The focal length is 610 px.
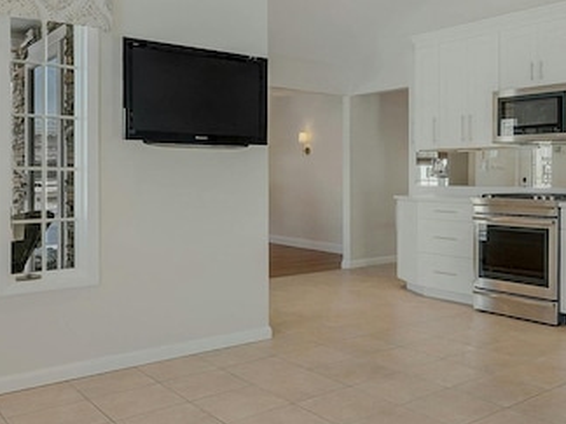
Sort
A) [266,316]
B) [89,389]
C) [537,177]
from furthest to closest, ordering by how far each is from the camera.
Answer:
[537,177], [266,316], [89,389]

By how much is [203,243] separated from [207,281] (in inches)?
10.2

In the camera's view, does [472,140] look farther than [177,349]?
Yes

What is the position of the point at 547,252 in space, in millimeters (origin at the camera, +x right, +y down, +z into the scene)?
(2063, 315, 4517)

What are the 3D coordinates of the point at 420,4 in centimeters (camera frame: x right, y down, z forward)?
(140, -212, 603)

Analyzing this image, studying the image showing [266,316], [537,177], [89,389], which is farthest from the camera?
[537,177]

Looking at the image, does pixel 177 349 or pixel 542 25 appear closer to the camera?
pixel 177 349

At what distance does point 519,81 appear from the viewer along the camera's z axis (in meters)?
5.04

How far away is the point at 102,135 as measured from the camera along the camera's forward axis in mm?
3728

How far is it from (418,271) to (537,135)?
1766 millimetres

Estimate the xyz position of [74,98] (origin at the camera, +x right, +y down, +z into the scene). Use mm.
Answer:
(-1180, -657, 3704)

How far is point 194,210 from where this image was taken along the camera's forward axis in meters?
4.07

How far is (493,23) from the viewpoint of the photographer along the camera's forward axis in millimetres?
5223

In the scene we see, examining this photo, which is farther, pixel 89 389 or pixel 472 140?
pixel 472 140

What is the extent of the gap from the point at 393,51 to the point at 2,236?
477 cm

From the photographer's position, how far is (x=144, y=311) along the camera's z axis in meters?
3.93

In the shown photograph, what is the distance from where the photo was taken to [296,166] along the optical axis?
989 cm

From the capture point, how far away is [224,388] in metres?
3.42

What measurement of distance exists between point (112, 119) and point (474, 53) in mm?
3355

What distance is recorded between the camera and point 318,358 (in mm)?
3884

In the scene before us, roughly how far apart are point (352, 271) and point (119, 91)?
4.42m

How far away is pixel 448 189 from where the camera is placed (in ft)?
20.4

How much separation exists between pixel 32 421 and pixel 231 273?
1526 mm
